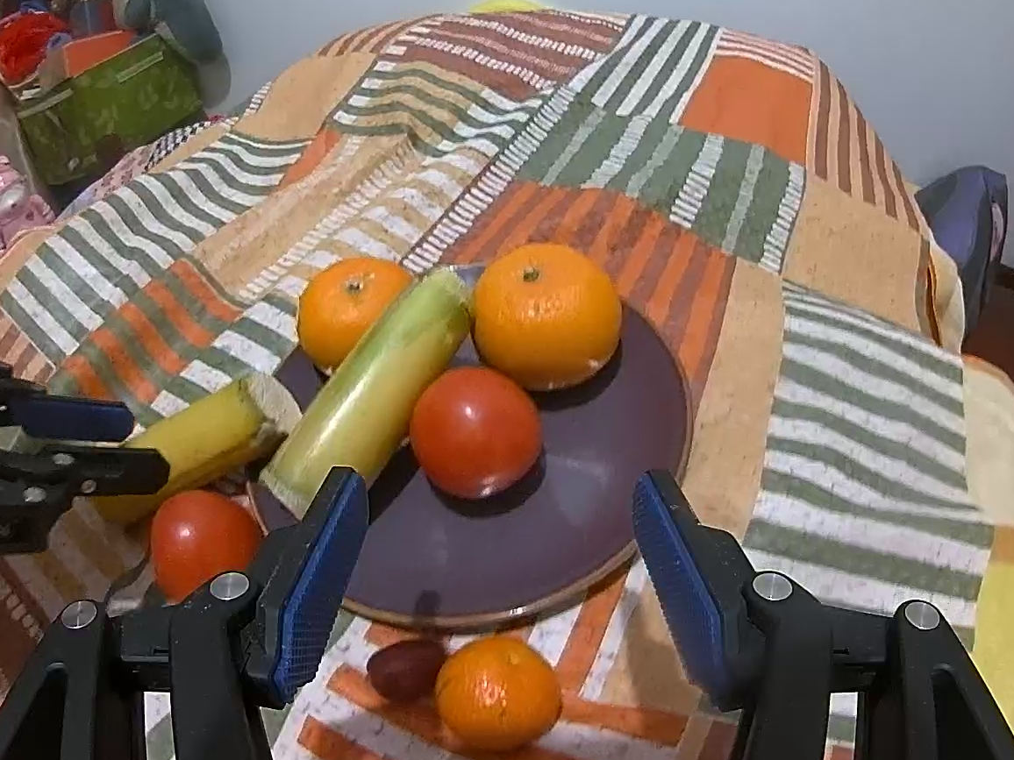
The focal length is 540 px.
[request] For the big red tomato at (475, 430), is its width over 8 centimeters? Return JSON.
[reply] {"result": false}
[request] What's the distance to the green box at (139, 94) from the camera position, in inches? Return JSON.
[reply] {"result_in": 43.8}
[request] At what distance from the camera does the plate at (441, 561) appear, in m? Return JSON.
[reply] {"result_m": 0.186}
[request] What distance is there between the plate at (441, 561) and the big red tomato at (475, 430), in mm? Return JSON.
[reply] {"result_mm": 51}
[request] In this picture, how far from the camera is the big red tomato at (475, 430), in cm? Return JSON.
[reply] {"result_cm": 18.4}
